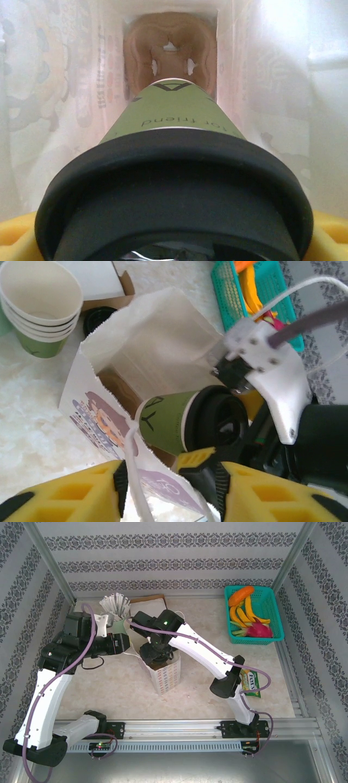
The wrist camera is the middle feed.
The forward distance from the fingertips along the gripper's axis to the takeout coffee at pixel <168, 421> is 10.8 cm.
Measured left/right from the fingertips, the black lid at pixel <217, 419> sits 4.1 cm right.
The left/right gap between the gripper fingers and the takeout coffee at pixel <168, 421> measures 0.3 cm left.
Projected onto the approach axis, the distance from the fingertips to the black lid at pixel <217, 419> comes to 9.4 cm.
